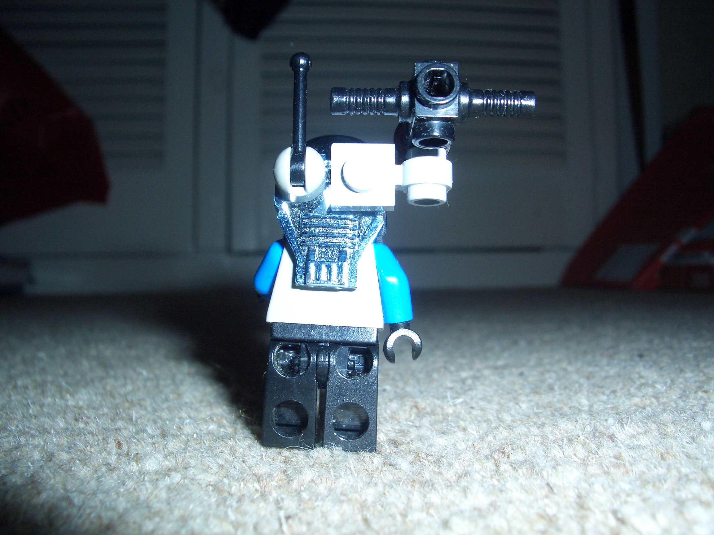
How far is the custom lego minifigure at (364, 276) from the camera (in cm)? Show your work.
Edges: (417, 62), (354, 450)
Physical size ≈ 5.3 cm
Apparent size = √((417 − 354)² + (450 − 62)²) = 393 px
Focal length ≈ 720 px
Depth = focal length × physical size / apparent size = 720 × 5.3 / 393 = 9.7 cm
